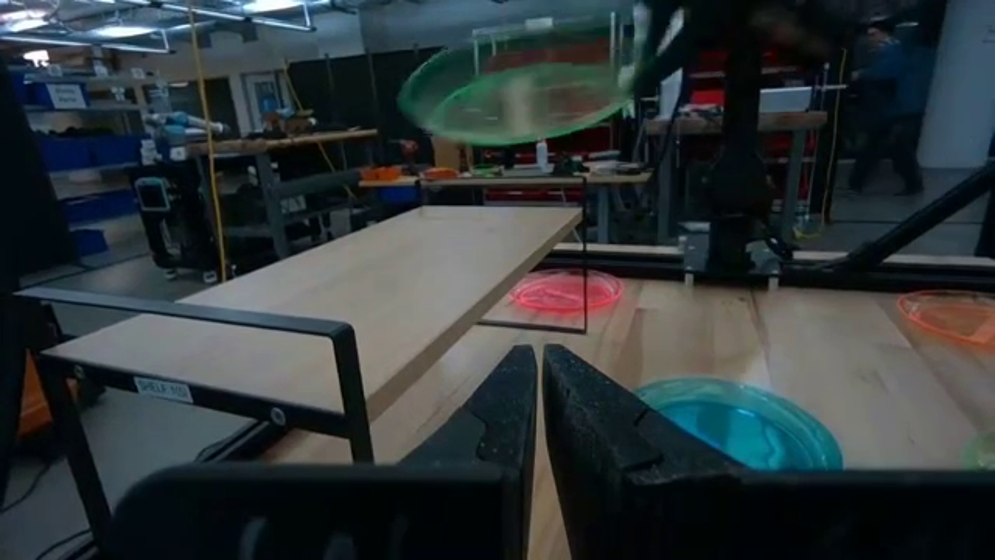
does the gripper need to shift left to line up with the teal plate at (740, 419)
nope

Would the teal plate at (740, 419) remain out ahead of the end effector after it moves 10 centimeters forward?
yep

